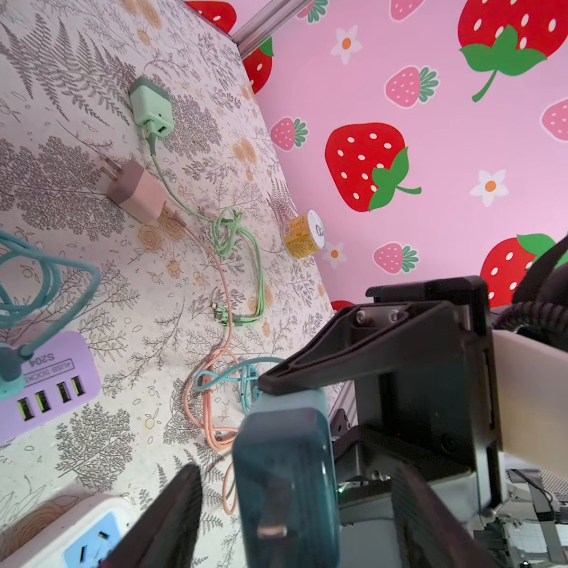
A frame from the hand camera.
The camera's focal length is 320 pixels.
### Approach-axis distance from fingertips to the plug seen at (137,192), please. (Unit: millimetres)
264 mm

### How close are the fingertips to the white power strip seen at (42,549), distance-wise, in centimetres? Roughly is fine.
20 cm

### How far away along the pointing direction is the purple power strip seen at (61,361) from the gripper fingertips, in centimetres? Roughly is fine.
12 cm

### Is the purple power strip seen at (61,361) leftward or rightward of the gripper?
left

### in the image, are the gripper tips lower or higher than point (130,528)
higher

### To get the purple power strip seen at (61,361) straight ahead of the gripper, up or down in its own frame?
down

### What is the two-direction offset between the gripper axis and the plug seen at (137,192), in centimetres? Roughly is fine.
left: 15 cm; up: 3 cm

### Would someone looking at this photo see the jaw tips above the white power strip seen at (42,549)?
yes

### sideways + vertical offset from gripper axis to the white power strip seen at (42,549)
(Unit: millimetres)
left: 150 mm; down: 120 mm

